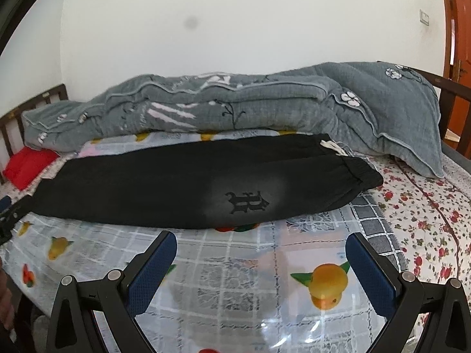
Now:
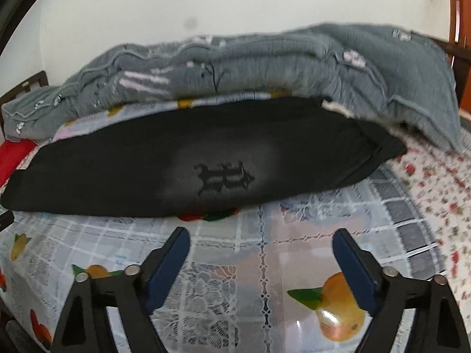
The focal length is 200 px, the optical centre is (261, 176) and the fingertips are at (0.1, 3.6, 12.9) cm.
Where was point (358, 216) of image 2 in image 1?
[340, 230]
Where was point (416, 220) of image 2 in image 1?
[385, 234]
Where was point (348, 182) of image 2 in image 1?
[334, 207]
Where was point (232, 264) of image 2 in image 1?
[256, 258]
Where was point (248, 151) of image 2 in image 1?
[264, 183]
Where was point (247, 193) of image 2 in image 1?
[265, 214]
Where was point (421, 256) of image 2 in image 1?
[386, 258]
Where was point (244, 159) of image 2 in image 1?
[261, 189]
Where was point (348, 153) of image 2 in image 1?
[336, 185]
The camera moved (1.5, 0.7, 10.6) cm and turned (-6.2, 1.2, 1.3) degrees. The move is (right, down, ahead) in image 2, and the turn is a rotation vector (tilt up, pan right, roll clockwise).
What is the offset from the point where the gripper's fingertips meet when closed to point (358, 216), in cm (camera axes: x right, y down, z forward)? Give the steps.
In image 1: (340, 230)
Lens distortion: noticeable, but triangulation still works here
With the camera's turn undone = (340, 230) rotated by (6.2, -1.2, -1.3) degrees = (334, 205)
Disparity in x = 334 - 358 = -24 px
Pixels from centre = 334 - 261 = 73 px
Depth = (focal length · move right - pixels from centre · move ahead) / disparity = (200 · 1.5 - 73 · 10.6) / (-24) = (300 - 773.8) / (-24) = -473.8 / (-24) = 19.7 cm
Right of the camera ≈ 10.6 cm
Down from the camera ≈ 4.4 cm
From the fingertips = (right, down, depth) - fingertips = (10.6, 4.4, 19.7) - (0.1, 3.6, 12.9) = (10.5, 0.8, 6.8) cm
Between the fingers? no
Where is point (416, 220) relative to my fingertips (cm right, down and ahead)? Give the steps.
In image 1: (385, 234)
Lens distortion: too large to triangulate
Depth ≈ 18.4 cm
Right of the camera ≈ 18.9 cm
Down from the camera ≈ 5.5 cm
From the fingertips = (right, down, depth) - fingertips = (18.9, 5.5, 18.4) - (0.1, 3.6, 12.9) = (18.8, 1.9, 5.5) cm
Between the fingers? no
